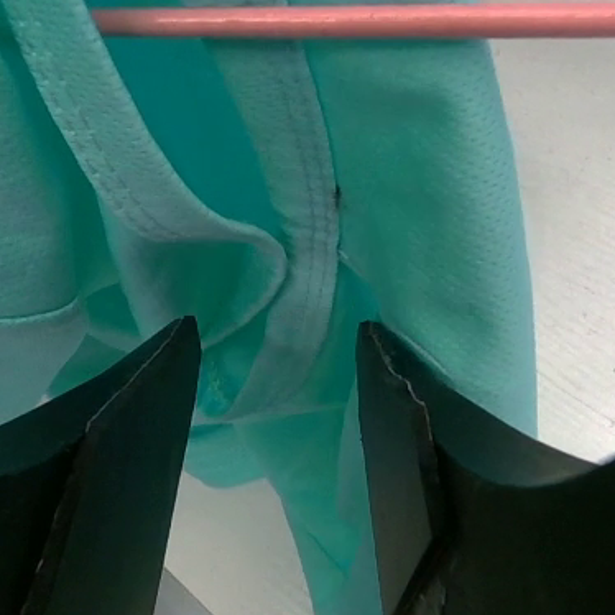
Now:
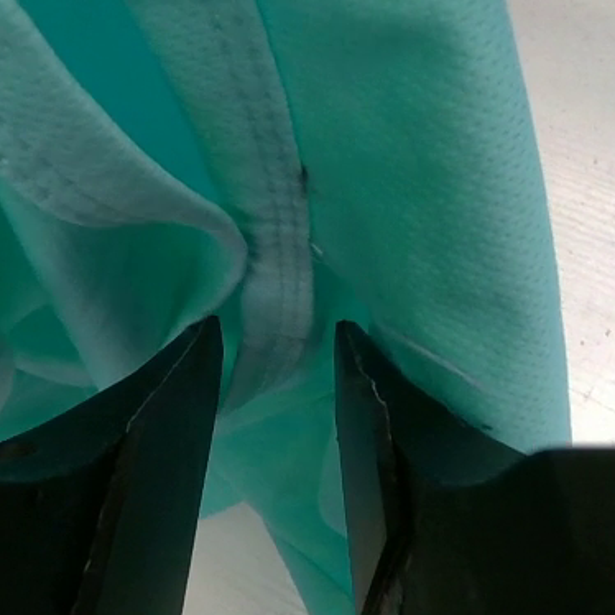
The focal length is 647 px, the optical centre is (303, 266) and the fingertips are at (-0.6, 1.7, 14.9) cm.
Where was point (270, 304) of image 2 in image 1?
[297, 302]
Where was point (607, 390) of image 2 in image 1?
out of view
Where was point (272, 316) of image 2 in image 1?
[296, 314]
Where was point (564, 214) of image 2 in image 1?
[612, 245]
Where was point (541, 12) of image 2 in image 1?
[612, 48]
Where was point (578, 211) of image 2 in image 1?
out of view
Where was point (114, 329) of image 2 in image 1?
[167, 313]
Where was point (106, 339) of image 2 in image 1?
[160, 319]
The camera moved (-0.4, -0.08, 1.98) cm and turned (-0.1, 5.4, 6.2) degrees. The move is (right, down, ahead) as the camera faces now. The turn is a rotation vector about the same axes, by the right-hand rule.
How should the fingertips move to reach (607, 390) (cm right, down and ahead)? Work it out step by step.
Same point in image 1: out of view, so can't triangulate
Estimated depth: about 24.8 cm
Right of the camera: about 11.8 cm
Down from the camera: about 4.8 cm
From the fingertips = (right, down, depth) - fingertips = (11.8, 4.8, 24.8) - (-0.6, 1.7, 14.9) = (12.4, 3.1, 9.9) cm
Between the fingers? no
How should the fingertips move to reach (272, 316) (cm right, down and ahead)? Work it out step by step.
Same point in image 1: (296, 314)
Lens distortion: too large to triangulate
Estimated depth: about 14.6 cm
Right of the camera = (x - centre x) * depth / focal length = (272 - 303) * 14.6 / 647 = -0.7 cm
Down from the camera = (y - centre y) * depth / focal length = (316 - 266) * 14.6 / 647 = 1.1 cm
From the fingertips = (right, down, depth) - fingertips = (-0.7, 1.1, 14.6) - (-0.6, 1.7, 14.9) = (-0.1, -0.6, -0.3) cm
Between the fingers? yes
